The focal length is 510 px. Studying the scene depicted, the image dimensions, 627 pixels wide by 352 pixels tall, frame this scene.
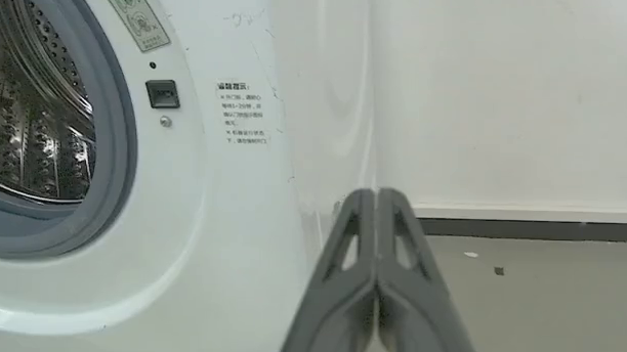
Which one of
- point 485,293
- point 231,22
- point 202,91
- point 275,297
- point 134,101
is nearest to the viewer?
point 231,22

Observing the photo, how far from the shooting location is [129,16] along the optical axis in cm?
37.1

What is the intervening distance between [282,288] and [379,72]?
52.5cm

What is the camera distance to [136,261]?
489 millimetres

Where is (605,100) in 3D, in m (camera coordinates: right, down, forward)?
(0.486, -0.126, 0.791)

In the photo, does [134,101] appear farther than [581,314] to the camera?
No

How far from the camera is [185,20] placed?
0.342 metres

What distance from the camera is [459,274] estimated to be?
0.883 m

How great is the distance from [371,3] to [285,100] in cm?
51.7

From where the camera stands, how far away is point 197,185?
1.401 ft

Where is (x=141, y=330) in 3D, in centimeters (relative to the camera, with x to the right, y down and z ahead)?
(-16.5, 14.9, 50.5)

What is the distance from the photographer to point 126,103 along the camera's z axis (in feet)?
1.349

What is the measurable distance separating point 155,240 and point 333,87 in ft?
0.742

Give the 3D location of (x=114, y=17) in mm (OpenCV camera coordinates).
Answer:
(-142, -113, 375)

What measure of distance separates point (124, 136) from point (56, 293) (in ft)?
0.726

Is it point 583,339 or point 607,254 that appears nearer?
point 583,339

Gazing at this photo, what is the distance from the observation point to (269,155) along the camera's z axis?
375 millimetres

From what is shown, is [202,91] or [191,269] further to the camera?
[191,269]

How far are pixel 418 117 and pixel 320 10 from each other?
46.3cm

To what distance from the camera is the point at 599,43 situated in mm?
754

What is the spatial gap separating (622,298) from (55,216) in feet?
2.719

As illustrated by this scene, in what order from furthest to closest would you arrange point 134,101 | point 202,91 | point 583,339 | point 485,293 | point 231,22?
point 485,293 → point 583,339 → point 134,101 → point 202,91 → point 231,22

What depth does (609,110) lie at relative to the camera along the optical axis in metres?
0.796
